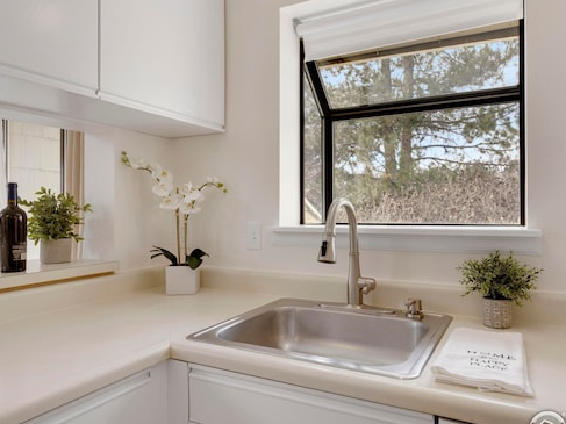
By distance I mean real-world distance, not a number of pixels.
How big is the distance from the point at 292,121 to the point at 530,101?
2.97 ft

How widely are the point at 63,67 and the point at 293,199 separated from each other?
0.96 metres

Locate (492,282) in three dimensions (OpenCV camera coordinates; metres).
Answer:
(0.60, 0.20, 1.14)

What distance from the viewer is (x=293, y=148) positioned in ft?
5.78

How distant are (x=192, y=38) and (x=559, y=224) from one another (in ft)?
4.74

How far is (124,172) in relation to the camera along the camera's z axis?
1696mm

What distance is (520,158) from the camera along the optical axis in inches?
55.6

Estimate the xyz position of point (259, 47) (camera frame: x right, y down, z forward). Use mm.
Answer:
(-97, -699, 1708)

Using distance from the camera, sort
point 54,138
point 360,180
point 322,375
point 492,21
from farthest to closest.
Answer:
point 54,138
point 360,180
point 492,21
point 322,375

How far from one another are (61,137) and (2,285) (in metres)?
1.60

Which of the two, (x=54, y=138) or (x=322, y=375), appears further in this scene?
(x=54, y=138)

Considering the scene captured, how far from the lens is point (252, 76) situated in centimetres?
172

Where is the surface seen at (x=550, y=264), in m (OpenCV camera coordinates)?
(0.82, 0.16, 1.20)

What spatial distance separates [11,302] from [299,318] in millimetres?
912

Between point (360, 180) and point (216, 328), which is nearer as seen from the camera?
point (216, 328)

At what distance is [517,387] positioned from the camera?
716 mm

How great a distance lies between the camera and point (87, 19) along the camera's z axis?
1.19 metres

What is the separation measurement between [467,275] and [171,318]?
92 cm

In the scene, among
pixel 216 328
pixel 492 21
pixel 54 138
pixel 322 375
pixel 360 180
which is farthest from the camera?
pixel 54 138

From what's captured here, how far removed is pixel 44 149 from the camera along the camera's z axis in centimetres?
263

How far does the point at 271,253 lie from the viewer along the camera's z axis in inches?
65.8

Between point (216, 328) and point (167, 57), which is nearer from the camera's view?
point (216, 328)

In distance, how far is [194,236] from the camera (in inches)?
73.5
